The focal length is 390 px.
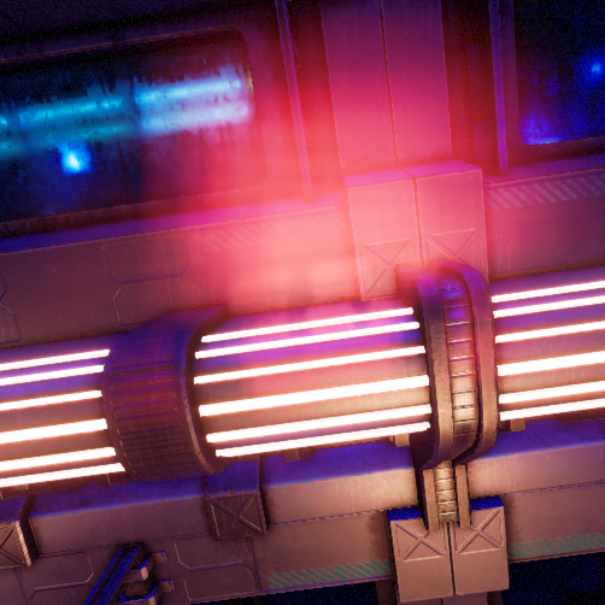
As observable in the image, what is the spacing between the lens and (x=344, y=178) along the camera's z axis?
2737 millimetres

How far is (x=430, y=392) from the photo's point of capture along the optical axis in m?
1.87

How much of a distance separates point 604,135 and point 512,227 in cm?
128

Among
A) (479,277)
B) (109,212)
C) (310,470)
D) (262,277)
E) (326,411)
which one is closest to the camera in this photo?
(479,277)

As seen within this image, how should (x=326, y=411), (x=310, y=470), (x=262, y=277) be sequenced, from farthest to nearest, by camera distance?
(x=310, y=470), (x=262, y=277), (x=326, y=411)

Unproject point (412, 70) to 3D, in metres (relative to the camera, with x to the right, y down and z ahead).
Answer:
(0.82, -1.71, 2.77)

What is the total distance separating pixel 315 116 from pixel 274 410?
2.25 metres

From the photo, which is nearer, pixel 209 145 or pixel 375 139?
pixel 375 139

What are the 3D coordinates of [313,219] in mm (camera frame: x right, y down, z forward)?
(87, -562, 2626)

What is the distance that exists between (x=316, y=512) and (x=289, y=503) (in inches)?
8.8

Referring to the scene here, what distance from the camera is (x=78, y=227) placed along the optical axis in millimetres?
3262

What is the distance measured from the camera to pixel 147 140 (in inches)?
130

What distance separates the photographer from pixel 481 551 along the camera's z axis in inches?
113

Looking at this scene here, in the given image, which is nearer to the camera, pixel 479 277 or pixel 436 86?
pixel 479 277

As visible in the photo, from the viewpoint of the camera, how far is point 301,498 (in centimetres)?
302

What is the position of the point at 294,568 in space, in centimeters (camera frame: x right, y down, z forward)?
(-5, 216, 316)

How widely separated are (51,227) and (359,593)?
4.55m

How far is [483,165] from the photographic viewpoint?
2.86 m

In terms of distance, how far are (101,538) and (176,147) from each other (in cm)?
319

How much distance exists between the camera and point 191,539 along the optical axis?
3.17 metres

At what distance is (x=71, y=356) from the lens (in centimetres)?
225

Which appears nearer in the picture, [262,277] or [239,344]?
[239,344]

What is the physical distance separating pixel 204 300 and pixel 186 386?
96 centimetres
